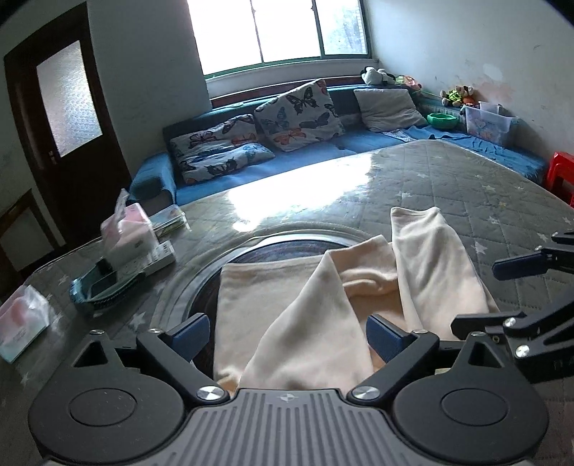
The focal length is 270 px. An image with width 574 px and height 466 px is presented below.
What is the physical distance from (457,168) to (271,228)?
0.433 meters

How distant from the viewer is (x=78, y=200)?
1.798m

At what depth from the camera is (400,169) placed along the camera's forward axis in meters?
0.496

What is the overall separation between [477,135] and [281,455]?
234.7cm

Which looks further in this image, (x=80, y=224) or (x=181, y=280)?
(x=80, y=224)

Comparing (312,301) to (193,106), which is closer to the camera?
(312,301)

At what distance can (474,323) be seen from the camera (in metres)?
0.128

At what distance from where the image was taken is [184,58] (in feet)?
4.886

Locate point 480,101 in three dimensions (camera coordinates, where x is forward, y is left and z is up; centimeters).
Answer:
(144.1, -151.7, 119.4)

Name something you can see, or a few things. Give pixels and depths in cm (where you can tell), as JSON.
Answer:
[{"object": "dark door", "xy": [68, 118]}, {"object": "bright window", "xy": [280, 28]}, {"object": "blue sofa", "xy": [287, 157], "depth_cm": 162.6}]

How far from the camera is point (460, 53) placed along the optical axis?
1479mm

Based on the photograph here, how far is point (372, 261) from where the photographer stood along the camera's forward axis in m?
0.291

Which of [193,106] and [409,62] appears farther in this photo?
[409,62]

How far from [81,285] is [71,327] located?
0.066 m

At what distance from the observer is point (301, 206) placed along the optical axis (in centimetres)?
42.9

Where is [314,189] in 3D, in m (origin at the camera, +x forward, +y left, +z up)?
(0.471, -0.047, 0.114)

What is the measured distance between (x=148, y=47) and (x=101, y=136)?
2.746 ft

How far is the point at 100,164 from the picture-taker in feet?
5.772
